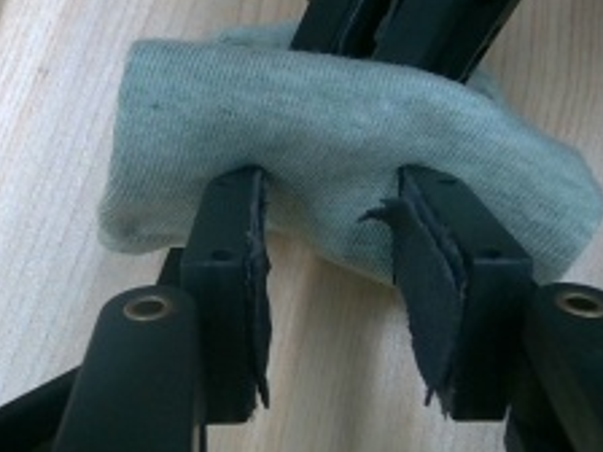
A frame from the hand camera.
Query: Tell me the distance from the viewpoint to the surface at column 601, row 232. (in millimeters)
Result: Its depth is about 135 millimeters.
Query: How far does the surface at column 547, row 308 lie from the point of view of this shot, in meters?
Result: Its depth is about 0.068 meters.
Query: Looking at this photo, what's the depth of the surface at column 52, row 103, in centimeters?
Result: Somewhere near 14.1 centimeters.
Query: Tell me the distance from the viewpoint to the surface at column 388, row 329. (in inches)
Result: I'd estimate 5.1 inches.
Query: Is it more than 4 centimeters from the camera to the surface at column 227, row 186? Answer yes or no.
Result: Yes
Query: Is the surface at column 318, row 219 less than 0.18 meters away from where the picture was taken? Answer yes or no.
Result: Yes
